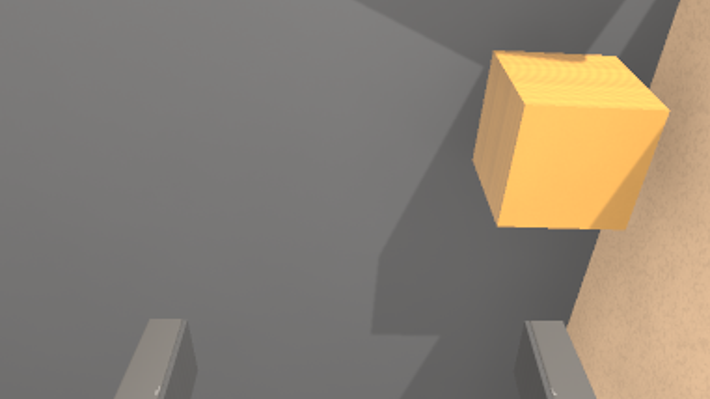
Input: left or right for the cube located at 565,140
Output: Right.
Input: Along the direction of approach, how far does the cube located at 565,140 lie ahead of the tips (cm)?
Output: Approx. 3.0 centimeters.
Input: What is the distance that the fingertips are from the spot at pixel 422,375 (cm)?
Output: Approx. 10.2 centimeters.
